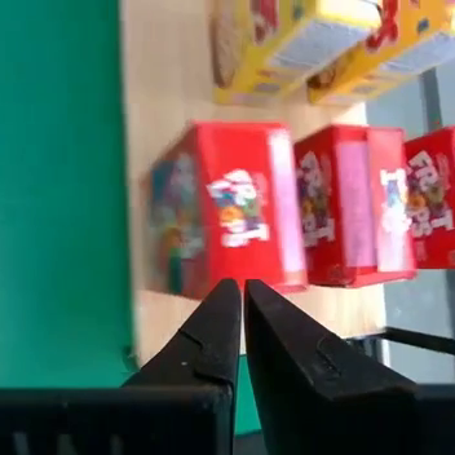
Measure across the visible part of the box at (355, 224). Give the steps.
True size ~ 6.6 cm
Endpoints: (347, 126), (361, 285)
Apparent size = sqrt((361 - 347)**2 + (285 - 126)**2) = 160 px
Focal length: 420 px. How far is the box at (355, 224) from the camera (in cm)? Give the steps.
Depth = focal length * true size / apparent size = 420 * 6.6 / 160 = 17.3 cm
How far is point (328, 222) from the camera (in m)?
0.177
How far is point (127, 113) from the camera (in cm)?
27.0
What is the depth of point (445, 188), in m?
0.204
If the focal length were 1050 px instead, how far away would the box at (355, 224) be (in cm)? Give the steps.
Depth = focal length * true size / apparent size = 1050 * 6.6 / 160 = 43.3 cm
